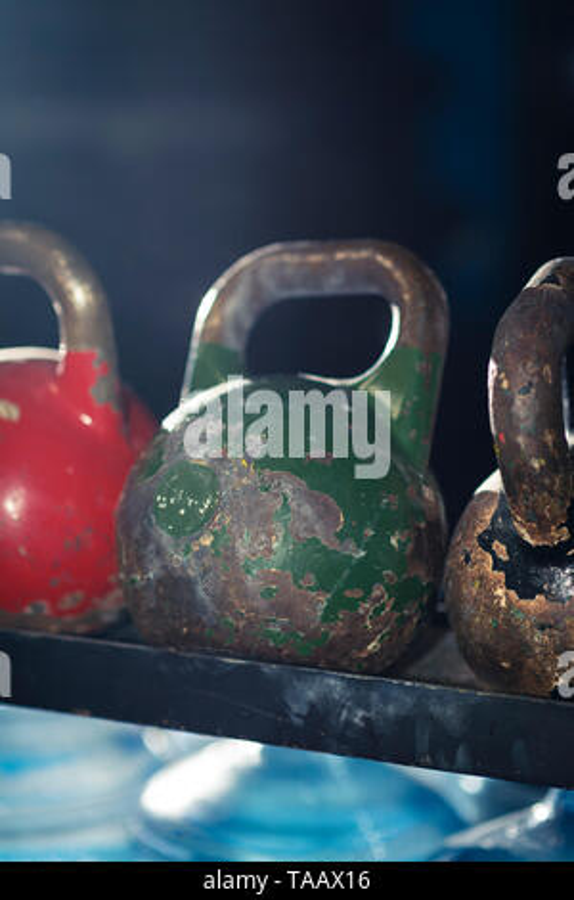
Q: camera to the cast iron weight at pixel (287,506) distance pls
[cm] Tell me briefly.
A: 102.9 centimeters from the camera.
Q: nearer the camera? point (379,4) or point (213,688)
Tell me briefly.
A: Point (213,688) is closest.
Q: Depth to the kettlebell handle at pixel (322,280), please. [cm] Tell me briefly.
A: That's 114.5 centimeters.
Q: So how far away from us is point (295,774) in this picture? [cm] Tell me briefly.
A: It's 111.4 centimeters away.
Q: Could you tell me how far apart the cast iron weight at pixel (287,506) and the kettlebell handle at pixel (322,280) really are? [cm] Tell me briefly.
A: Around 18.9 centimeters, point to point.
